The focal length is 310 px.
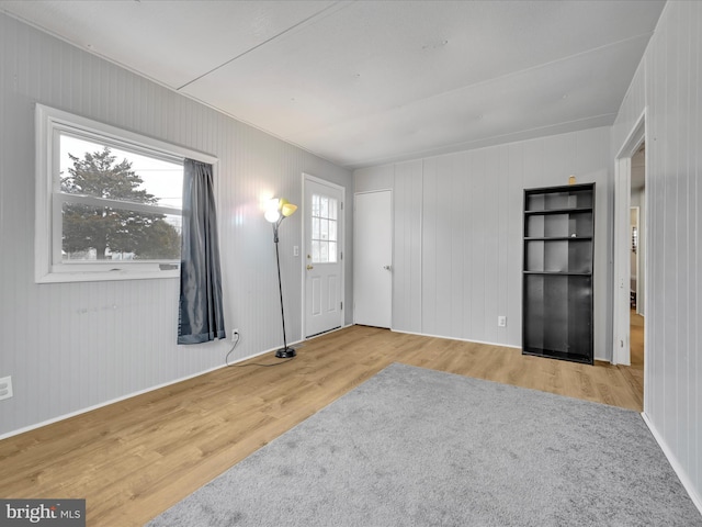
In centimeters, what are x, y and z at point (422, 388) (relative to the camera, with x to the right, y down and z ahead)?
(62, 108, 273)

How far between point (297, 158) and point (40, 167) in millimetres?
2638

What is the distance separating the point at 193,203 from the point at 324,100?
5.14ft

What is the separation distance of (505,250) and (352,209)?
2.43 m

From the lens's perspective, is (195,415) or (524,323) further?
(524,323)

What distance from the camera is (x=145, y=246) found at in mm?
2668

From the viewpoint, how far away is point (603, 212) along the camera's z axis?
3.47 m

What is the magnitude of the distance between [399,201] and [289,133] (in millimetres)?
1922

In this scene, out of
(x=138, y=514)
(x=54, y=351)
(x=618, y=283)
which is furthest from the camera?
(x=618, y=283)

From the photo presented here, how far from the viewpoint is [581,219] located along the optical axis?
142 inches

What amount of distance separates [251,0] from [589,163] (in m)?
3.74

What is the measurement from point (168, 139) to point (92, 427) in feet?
7.53

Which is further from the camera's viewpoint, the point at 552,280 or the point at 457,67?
the point at 552,280

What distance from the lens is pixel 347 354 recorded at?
12.2 feet

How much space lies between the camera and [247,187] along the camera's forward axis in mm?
3496

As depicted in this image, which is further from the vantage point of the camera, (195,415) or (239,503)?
(195,415)

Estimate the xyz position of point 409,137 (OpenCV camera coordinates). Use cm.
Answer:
(72, -154, 385)

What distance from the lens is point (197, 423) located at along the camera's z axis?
217 cm

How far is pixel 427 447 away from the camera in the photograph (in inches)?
73.3

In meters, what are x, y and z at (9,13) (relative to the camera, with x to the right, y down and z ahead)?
(-2.10, -1.53, 1.93)

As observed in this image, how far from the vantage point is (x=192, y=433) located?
2047mm

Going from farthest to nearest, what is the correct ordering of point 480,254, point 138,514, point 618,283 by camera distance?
point 480,254
point 618,283
point 138,514

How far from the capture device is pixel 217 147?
10.5ft
